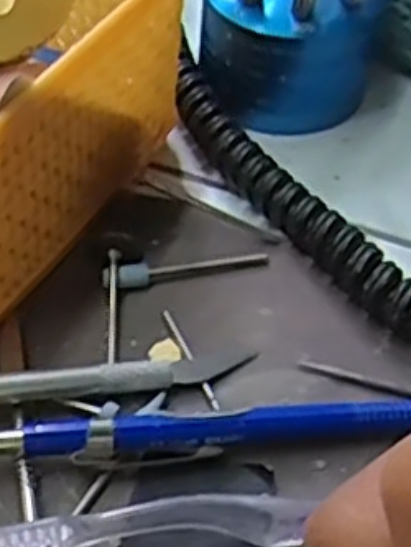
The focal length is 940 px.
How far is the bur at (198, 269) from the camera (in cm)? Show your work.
Endpoints: (116, 279), (268, 259)
Real size ≈ 4.4 cm
Size in pixels = √((268 - 116)² + (279 - 259)²) = 153 px
Distance from the camera = focal length · real size / size in pixels = 940 · 4.4 / 153 = 27.0 cm
